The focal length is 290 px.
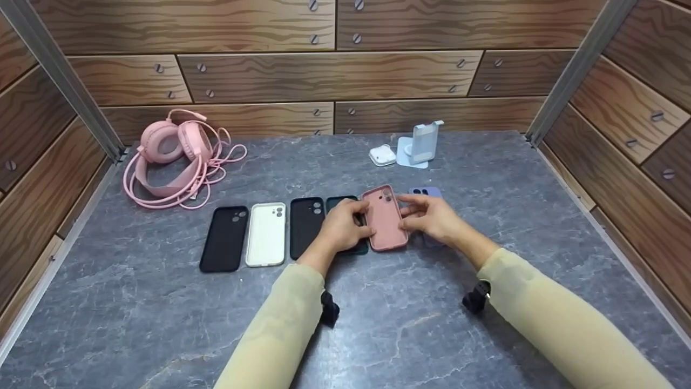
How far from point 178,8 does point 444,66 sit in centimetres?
59.5

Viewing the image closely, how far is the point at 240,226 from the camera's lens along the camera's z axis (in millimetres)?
619

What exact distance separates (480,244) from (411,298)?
154 mm

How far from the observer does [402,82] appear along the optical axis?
2.416 feet

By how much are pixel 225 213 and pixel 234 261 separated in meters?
0.122

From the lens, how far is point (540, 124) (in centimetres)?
84.3

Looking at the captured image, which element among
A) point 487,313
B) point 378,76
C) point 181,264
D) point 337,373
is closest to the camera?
point 337,373

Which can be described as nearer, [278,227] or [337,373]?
[337,373]

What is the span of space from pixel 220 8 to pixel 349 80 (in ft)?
1.027

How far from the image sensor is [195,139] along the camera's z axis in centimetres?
67.6

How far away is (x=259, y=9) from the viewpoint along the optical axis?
59.6 cm

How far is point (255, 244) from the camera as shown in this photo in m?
0.590

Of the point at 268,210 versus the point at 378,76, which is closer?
the point at 268,210

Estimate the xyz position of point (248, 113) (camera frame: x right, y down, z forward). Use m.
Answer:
(-0.226, -0.197, 0.773)

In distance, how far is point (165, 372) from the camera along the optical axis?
0.447 meters

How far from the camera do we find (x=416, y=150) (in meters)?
0.731

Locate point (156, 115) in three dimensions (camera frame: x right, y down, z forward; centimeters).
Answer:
(-45.4, -18.6, 74.8)

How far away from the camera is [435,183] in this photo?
717 mm

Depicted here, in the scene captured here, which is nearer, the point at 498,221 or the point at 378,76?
the point at 498,221

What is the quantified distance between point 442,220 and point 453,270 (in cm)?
11.7

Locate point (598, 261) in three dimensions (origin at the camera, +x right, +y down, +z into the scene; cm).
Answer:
(52.9, 14.8, 58.8)

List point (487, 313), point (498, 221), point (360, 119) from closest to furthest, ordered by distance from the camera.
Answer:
point (487, 313), point (498, 221), point (360, 119)

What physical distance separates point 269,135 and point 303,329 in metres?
0.567
